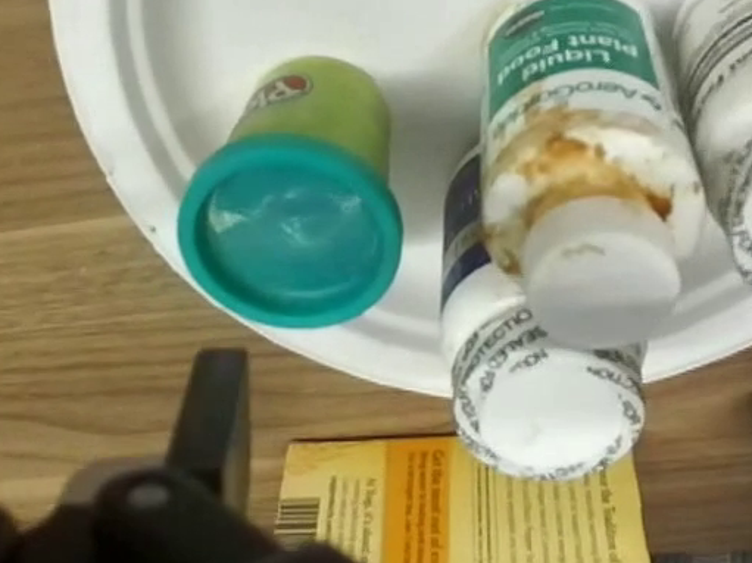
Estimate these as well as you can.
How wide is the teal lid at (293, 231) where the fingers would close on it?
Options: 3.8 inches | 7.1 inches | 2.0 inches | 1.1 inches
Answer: 2.0 inches
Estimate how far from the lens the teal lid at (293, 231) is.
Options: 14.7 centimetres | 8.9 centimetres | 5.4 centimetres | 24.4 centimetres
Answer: 24.4 centimetres
